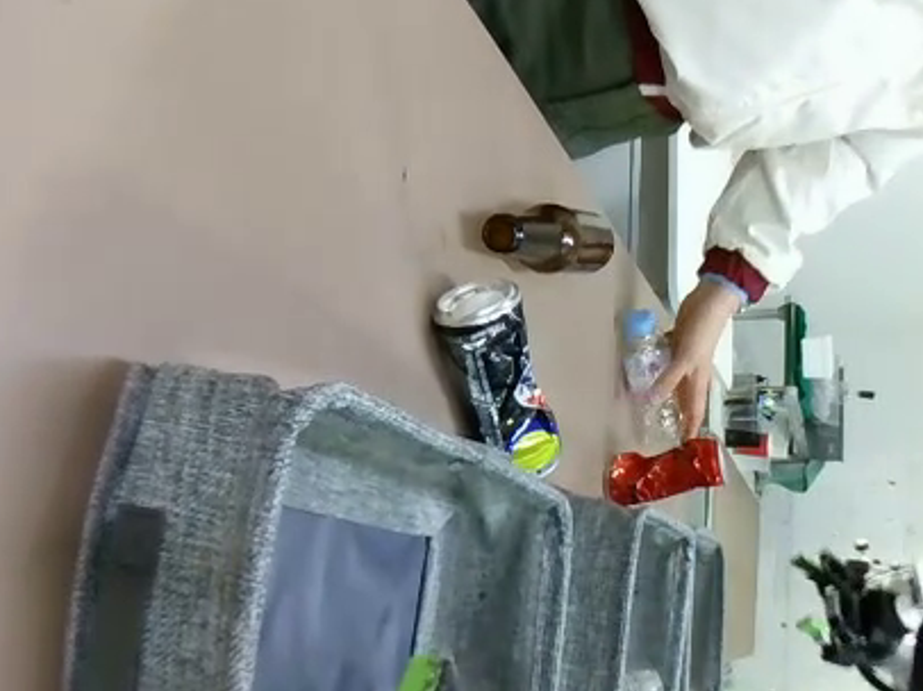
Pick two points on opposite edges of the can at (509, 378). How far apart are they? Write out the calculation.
Physical span ≈ 4.5 cm
Opposite edges: (465, 391), (533, 371)
Span in pixels = √((533 − 465)² + (391 − 371)²) = 71 px
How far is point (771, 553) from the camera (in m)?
3.709
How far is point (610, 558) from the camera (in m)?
0.530
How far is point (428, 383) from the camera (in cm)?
49.3
